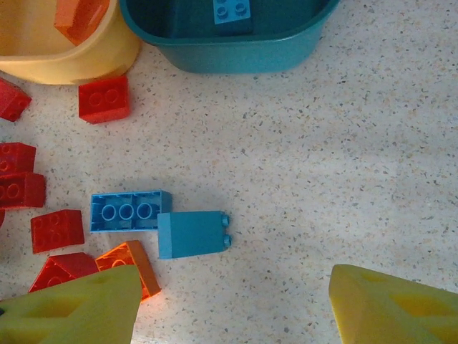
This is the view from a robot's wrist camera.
Please identify whether the blue brick seen at (191, 233) or the orange brick seen at (129, 254) is farther from the gripper's fingertips.

orange brick

Are the fingers to the right of the teal tray seen at (179, 26)?

Yes

Hey, in this wrist-cam shot, is the teal tray seen at (179, 26) down or up from the blue brick seen at (191, 233)?

up

